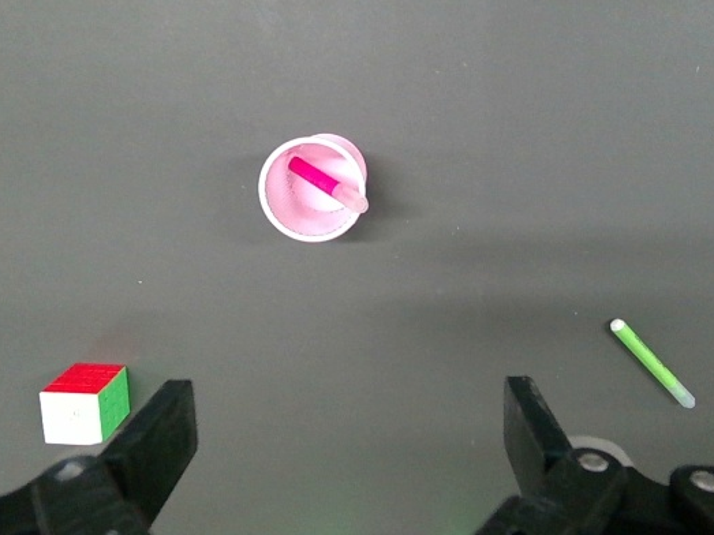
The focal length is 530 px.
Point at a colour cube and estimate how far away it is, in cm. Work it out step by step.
Location: (83, 403)
Endpoints: (85, 363), (85, 445)
Size in the image = 445 - 363 = 82 px
Physical size ~ 8.6 cm
Depth = focal length * physical size / size in the image = 530 * 8.6 / 82 = 55.6 cm
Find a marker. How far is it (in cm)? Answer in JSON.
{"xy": [328, 186], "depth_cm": 46.9}
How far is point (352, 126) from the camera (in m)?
0.530
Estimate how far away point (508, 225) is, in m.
0.548
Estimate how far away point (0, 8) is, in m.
0.514
